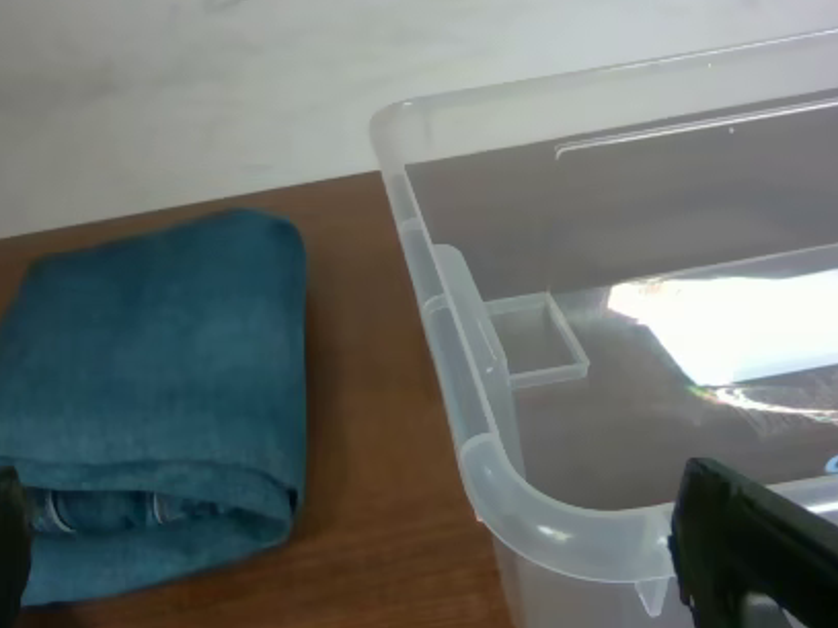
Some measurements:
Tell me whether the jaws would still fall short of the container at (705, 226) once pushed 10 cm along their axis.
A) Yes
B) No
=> A
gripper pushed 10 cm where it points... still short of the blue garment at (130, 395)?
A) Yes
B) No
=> A
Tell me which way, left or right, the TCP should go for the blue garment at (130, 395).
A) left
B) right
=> A
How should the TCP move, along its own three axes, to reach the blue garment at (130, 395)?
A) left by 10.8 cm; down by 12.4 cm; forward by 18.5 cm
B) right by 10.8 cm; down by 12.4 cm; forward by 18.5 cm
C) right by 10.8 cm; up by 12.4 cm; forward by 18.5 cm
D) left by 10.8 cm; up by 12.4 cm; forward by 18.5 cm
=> A
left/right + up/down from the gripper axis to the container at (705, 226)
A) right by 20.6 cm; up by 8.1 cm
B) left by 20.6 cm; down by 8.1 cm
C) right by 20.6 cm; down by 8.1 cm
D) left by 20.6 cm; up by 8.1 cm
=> C
